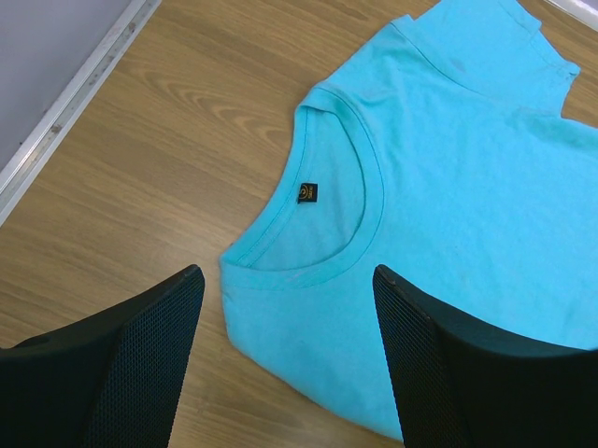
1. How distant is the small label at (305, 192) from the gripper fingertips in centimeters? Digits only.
17.6
